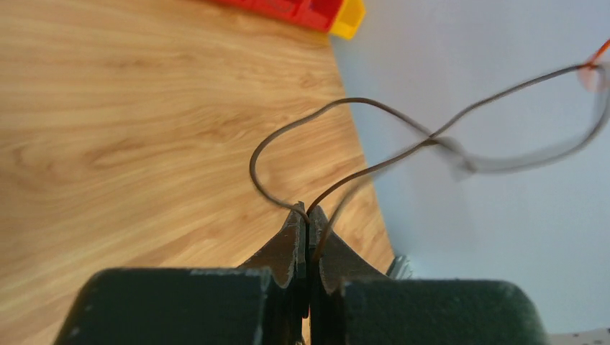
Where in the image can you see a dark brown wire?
[338, 106]

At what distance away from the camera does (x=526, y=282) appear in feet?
2.284

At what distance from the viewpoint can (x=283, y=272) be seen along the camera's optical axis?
2.86 inches

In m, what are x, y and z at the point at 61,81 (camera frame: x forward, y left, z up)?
(0.238, 0.193, 0.073)

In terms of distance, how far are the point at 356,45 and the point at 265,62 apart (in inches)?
13.94

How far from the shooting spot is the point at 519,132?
633 millimetres

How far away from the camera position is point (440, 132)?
70.3 cm

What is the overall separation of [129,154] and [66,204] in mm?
64

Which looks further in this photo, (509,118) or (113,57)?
(509,118)

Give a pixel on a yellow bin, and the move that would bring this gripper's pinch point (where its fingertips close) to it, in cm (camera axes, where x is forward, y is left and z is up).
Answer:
(347,16), offset (55.0, -8.5, 37.8)

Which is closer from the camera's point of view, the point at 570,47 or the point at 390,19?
the point at 570,47

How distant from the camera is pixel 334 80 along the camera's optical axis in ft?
2.182

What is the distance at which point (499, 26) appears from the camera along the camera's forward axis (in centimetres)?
60.6

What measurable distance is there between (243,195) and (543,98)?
0.608m

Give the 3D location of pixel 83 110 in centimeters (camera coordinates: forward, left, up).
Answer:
(24.6, 18.2, 5.2)

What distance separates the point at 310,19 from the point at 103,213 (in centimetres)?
45.5

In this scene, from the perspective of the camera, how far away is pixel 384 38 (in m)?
0.708

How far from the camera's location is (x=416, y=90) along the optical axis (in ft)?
2.312

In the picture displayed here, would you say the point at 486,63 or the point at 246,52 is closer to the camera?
the point at 246,52
